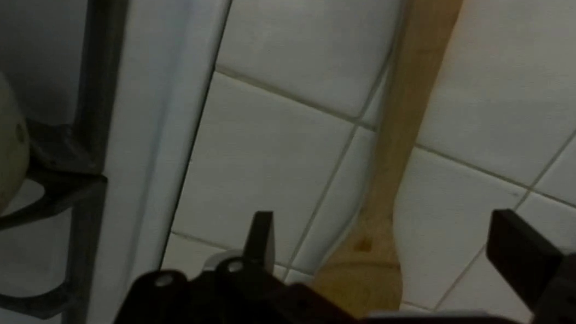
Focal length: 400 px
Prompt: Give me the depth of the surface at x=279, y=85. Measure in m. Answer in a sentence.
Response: The surface at x=279, y=85 appears at a camera distance of 0.213m.

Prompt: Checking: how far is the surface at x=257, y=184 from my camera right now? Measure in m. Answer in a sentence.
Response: As far as I can tell, the surface at x=257, y=184 is 0.243m from the camera.

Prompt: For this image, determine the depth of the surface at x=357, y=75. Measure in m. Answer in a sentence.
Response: Seen from the camera, the surface at x=357, y=75 lies at a depth of 0.207m.

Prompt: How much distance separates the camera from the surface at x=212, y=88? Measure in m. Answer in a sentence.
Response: From the lens, the surface at x=212, y=88 is about 0.217m away.

